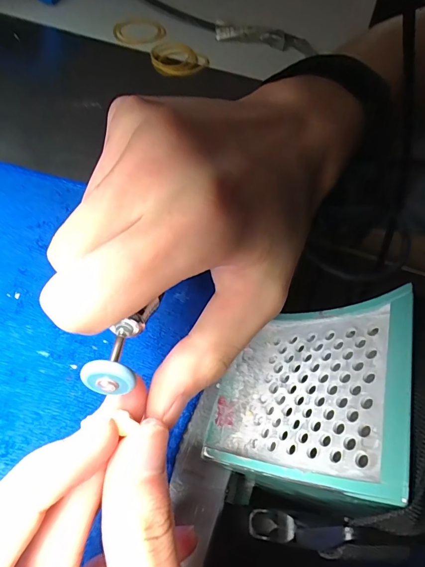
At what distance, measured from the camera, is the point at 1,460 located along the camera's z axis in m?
0.161

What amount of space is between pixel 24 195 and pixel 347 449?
0.751 feet

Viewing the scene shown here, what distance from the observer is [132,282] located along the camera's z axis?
0.336ft

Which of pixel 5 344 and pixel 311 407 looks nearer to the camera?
pixel 311 407

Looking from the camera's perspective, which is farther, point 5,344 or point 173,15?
point 173,15

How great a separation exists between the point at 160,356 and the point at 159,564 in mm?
63

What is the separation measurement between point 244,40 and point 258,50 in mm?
17

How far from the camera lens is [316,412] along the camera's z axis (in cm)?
14.9

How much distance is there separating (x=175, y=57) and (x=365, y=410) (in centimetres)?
32.7

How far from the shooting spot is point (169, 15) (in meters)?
0.348

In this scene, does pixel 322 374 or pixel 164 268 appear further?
pixel 322 374

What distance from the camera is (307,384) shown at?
160mm

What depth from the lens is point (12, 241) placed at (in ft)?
0.710

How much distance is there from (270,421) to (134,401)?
2.91 inches

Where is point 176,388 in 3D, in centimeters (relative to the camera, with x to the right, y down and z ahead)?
(-1.1, 3.4, 11.8)

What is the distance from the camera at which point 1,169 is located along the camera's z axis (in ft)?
0.796

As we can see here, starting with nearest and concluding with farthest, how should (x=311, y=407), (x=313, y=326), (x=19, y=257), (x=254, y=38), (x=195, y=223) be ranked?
(x=195, y=223)
(x=311, y=407)
(x=313, y=326)
(x=19, y=257)
(x=254, y=38)

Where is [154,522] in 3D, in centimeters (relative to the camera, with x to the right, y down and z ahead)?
(-1.6, 6.7, 10.2)

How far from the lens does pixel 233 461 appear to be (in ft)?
0.506

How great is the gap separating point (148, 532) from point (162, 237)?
0.081m

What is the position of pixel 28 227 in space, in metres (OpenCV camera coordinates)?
(-0.112, -0.034, 0.221)

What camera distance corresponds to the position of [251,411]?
0.565 ft

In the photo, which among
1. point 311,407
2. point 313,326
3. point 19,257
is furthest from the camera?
point 19,257
